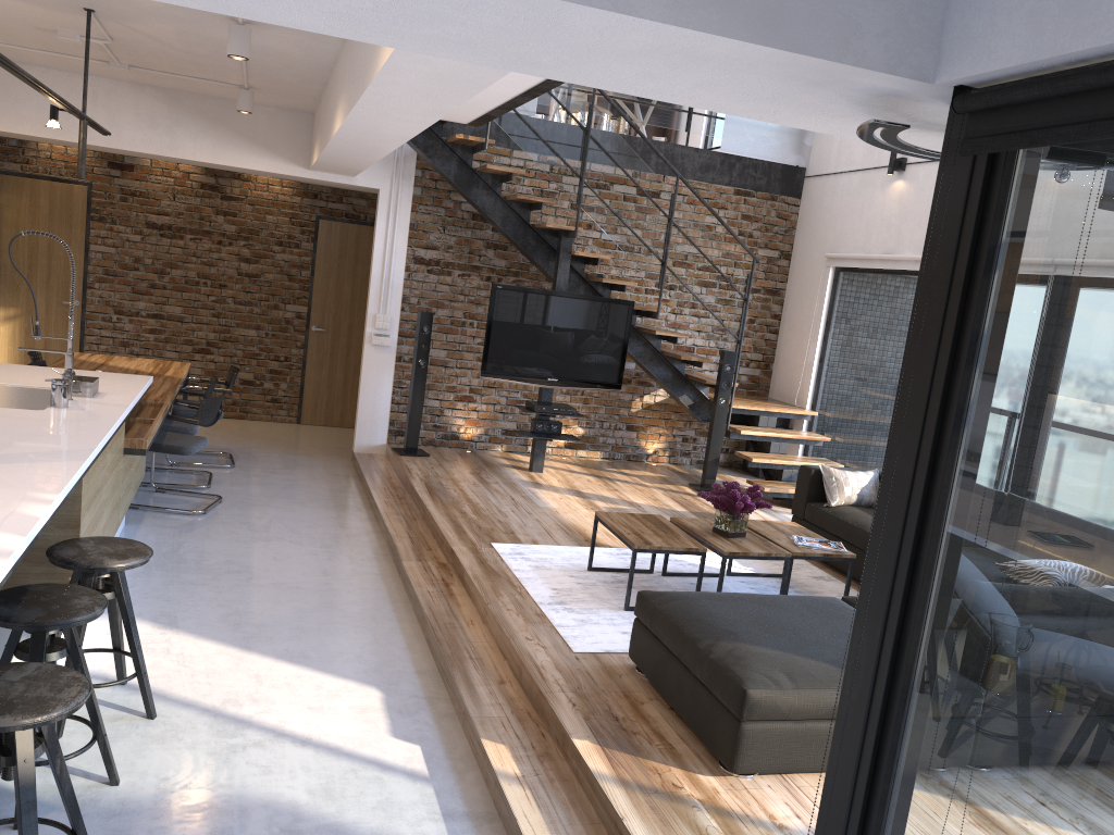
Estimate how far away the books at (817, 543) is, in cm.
532.7
